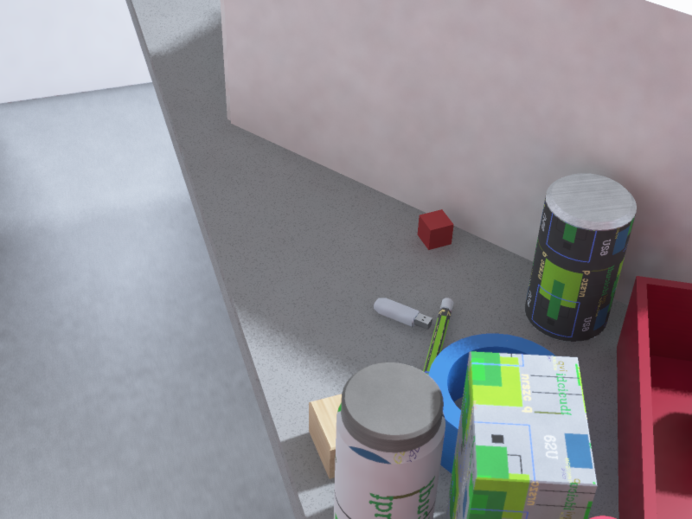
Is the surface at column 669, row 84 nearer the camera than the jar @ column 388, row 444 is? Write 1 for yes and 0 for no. 0
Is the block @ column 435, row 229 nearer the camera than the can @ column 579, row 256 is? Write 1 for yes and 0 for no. 0
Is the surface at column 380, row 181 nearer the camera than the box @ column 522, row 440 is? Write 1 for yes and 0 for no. 0
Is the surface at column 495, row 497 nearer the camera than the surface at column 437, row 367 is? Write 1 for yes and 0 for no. 1
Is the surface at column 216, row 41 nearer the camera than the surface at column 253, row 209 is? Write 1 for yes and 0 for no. 0
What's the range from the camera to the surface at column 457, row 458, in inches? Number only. 25.5
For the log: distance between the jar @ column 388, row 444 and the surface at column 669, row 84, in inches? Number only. 13.2
